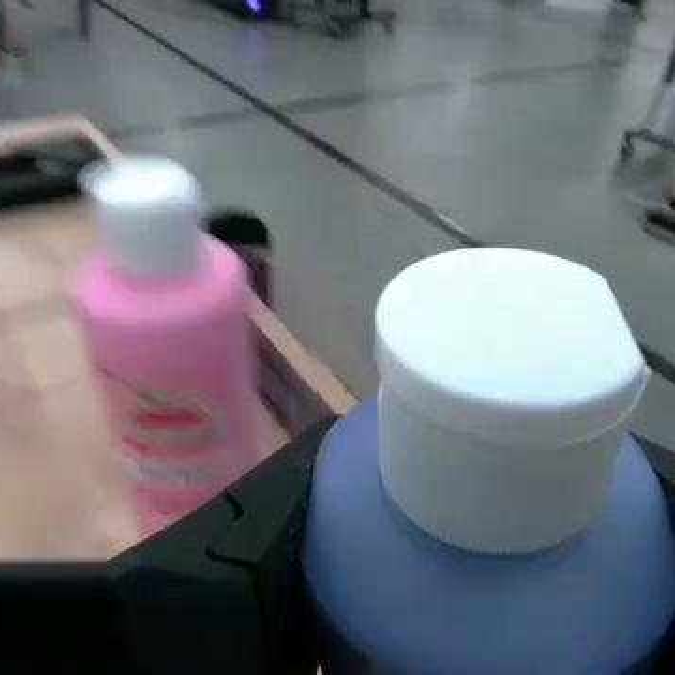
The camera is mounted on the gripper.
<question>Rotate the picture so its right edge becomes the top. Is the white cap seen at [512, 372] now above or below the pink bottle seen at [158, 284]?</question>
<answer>above</answer>
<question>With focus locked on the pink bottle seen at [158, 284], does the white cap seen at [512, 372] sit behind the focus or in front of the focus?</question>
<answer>in front of the focus</answer>
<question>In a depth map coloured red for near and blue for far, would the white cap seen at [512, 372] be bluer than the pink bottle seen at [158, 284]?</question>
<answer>no</answer>
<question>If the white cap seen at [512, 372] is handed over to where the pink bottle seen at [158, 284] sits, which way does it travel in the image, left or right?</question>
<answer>left</answer>
